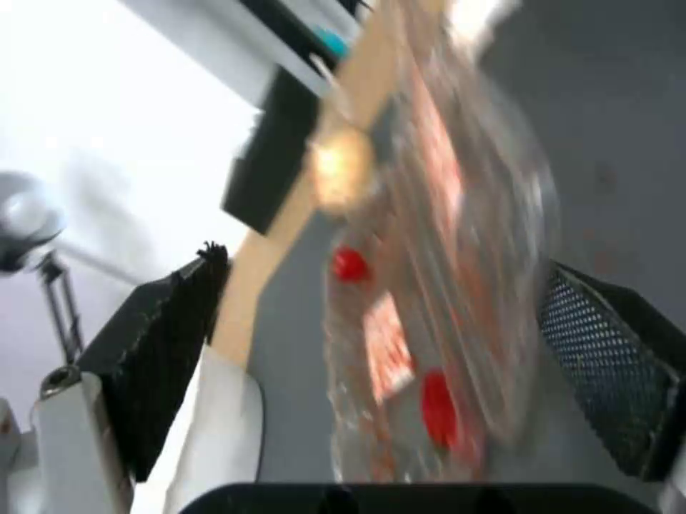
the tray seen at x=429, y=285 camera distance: 25 cm
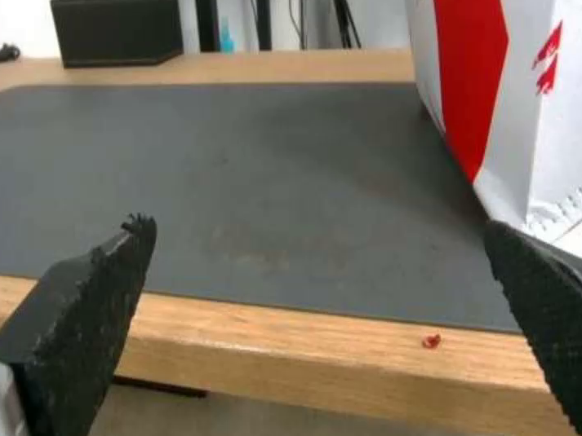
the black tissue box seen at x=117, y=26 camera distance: 72 cm
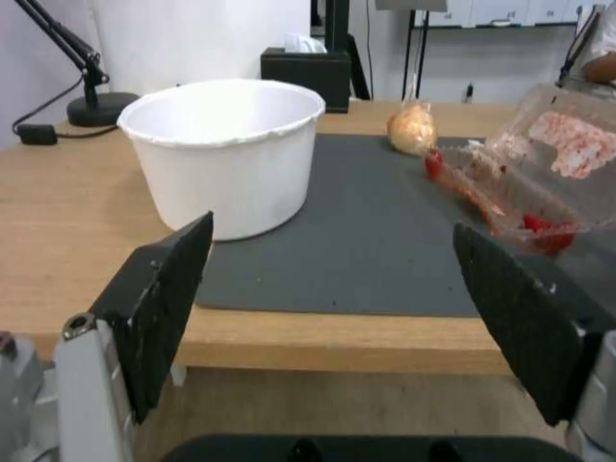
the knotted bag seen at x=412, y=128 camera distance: 50 cm
